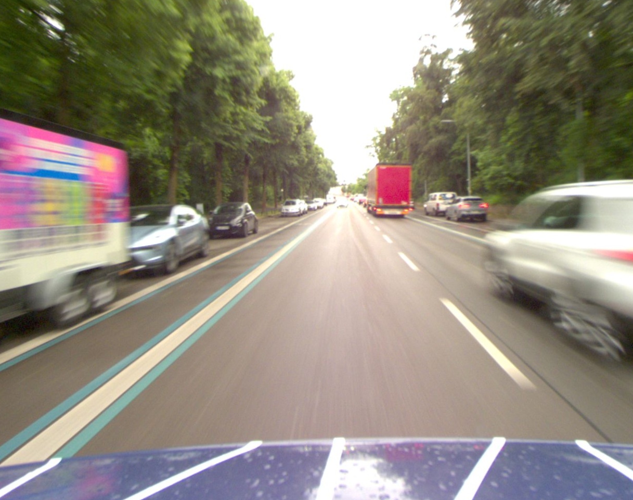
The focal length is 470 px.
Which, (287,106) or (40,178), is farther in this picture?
(287,106)

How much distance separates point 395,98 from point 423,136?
3175 cm

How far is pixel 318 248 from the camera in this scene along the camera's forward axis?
15.6 m

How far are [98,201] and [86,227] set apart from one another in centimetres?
55

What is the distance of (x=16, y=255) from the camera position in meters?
5.67

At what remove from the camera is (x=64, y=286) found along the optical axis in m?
6.21

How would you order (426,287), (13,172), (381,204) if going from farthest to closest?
(381,204) > (426,287) > (13,172)

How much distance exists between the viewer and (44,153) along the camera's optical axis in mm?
6130

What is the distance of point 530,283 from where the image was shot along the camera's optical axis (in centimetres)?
547

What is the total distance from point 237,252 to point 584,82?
16561 mm

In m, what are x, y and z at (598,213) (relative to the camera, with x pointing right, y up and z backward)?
(2.75, 0.36, -4.44)

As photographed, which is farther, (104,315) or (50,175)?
(104,315)

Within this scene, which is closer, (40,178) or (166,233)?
(40,178)

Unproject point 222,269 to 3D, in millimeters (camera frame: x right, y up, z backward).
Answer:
(-2242, -437, -11712)

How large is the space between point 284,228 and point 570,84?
15367 millimetres

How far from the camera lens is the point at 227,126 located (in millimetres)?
26135

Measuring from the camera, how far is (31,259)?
19.4 feet

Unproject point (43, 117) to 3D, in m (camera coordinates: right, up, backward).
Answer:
(-11.42, 5.60, -20.05)

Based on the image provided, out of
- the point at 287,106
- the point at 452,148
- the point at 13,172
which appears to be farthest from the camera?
the point at 452,148

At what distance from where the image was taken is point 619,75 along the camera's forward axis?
1788 centimetres

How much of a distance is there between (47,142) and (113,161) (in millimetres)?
1760

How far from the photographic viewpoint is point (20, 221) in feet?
18.7

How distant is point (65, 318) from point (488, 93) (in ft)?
77.5
